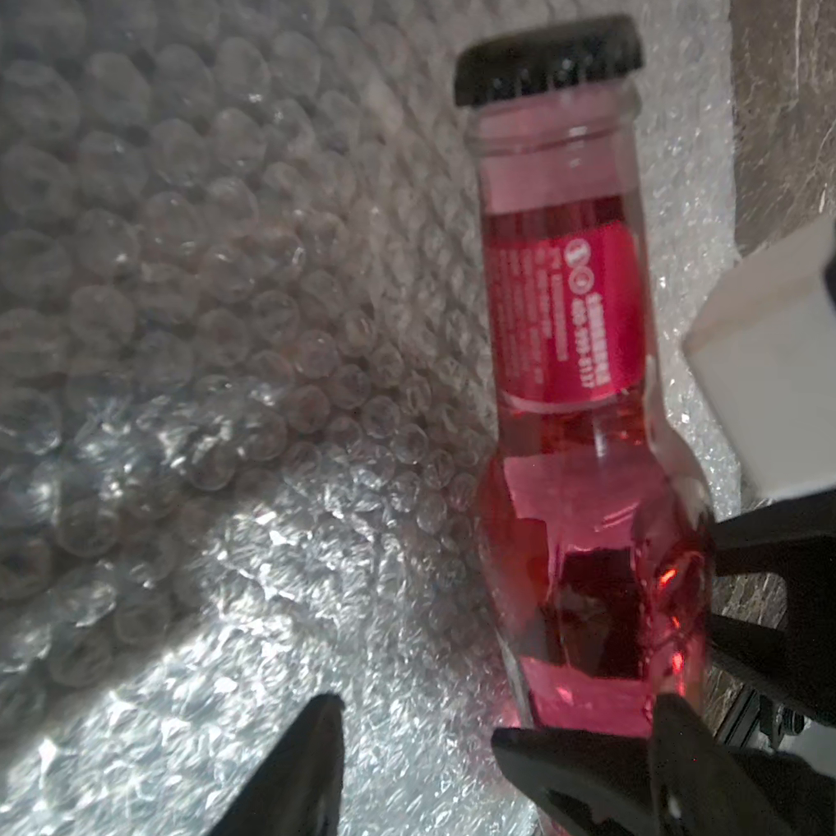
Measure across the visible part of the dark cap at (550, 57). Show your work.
Physical size ≈ 2.7 cm
Edges: (454, 77), (640, 40)
Size in pixels = √((640 − 454)² + (77 − 40)²) = 190 px
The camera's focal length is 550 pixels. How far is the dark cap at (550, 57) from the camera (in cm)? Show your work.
Depth = focal length × physical size / size in pixels = 550 × 2.7 / 190 = 7.8 cm
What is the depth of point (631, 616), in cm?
10.4
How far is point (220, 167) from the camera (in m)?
0.098
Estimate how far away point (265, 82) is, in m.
0.100
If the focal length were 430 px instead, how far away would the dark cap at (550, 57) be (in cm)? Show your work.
Depth = focal length × physical size / size in pixels = 430 × 2.7 / 190 = 6.1 cm
